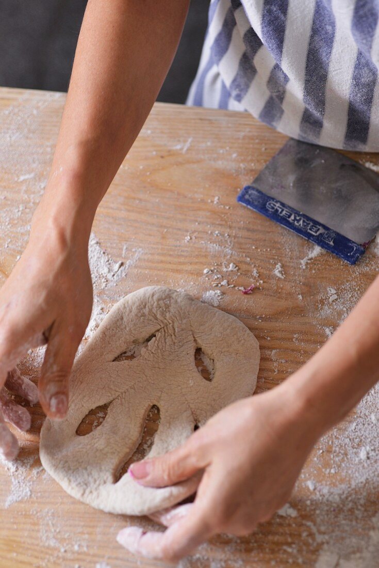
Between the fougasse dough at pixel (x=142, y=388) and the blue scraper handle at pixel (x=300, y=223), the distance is 205mm.
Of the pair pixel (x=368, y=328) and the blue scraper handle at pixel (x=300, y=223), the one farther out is the blue scraper handle at pixel (x=300, y=223).
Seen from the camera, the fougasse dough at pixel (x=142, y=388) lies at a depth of 627mm.
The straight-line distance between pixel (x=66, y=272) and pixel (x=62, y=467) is 140mm.
